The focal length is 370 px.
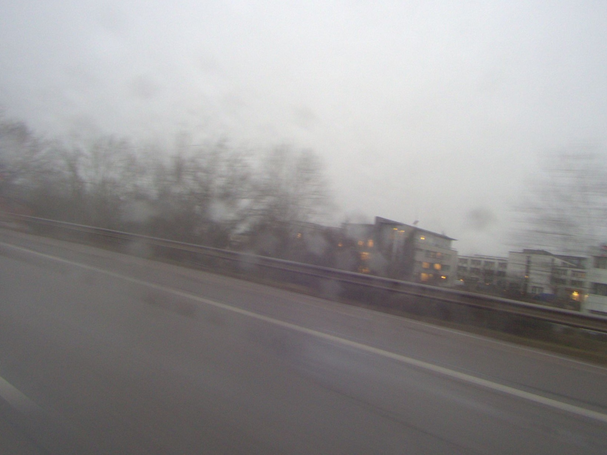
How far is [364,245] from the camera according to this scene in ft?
118

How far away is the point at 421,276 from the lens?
1353 cm

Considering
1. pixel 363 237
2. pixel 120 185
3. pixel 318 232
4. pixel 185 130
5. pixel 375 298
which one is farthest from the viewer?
pixel 363 237

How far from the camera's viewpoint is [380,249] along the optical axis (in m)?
37.3

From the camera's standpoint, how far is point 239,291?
9.24 meters

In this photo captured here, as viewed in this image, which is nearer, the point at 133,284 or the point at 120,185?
the point at 133,284

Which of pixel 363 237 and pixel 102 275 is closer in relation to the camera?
pixel 102 275

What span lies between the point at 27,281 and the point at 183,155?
1389 centimetres

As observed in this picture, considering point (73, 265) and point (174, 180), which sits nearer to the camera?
point (73, 265)

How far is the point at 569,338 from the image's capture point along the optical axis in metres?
9.67

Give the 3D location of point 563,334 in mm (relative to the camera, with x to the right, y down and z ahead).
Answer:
(6960, 2769, 9524)

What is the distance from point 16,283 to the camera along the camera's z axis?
23.5 ft

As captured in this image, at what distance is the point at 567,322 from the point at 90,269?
1108cm

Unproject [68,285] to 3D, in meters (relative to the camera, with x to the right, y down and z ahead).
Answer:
(-4.51, 1.08, 7.50)

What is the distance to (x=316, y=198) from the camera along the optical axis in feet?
64.2

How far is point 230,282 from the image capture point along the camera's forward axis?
10439 millimetres

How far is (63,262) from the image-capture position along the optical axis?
10.7 meters

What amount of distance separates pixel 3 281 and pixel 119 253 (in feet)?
26.5

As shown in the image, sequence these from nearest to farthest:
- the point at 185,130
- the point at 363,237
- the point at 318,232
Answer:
the point at 185,130 → the point at 318,232 → the point at 363,237

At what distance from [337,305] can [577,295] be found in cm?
786

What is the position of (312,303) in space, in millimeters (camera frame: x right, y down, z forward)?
(234, 1773, 9005)

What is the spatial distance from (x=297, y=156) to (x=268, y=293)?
40.8 ft

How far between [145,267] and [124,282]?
310 centimetres
